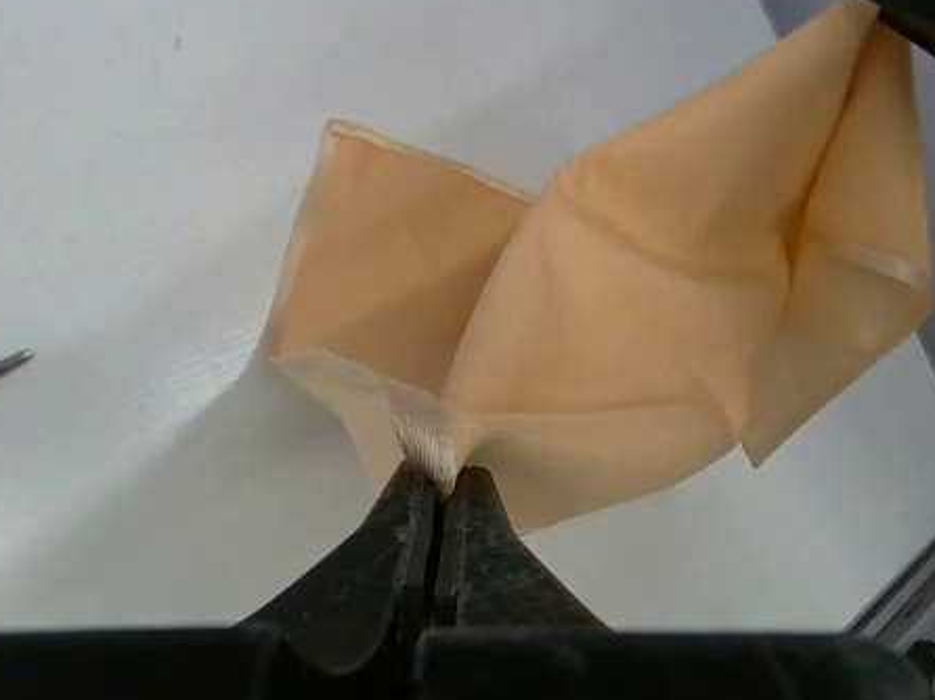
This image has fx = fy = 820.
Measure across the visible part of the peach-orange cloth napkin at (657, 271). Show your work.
Real span ≈ 29.2 cm
Opposite edges: (277, 362), (924, 208)
Span in pixels = √((924 - 277)² + (362 - 208)²) = 665 px
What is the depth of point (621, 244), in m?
0.25
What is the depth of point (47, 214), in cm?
38.0
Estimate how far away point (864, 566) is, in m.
0.59
